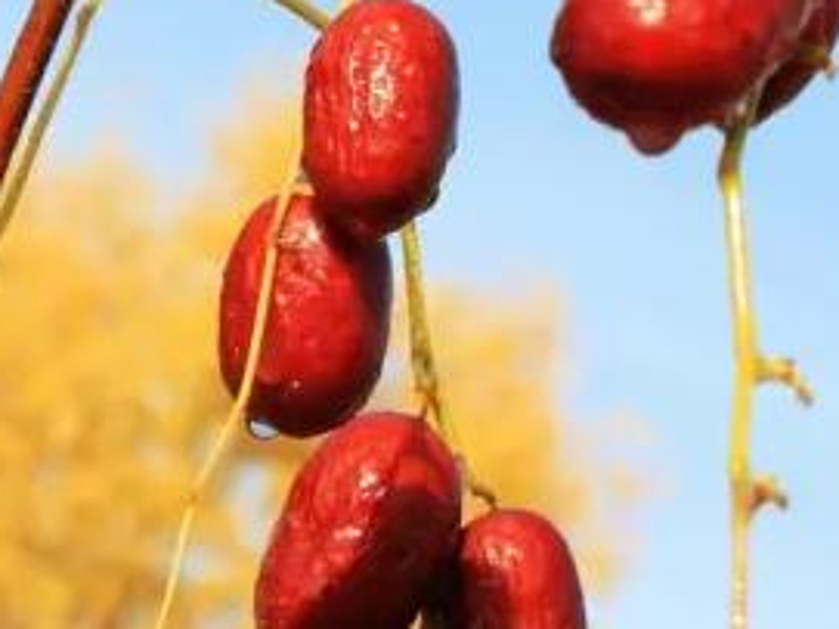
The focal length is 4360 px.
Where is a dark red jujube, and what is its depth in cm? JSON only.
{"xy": [304, 320], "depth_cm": 53.0}
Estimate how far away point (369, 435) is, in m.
0.53
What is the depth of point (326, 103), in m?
0.52
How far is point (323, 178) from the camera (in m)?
0.53
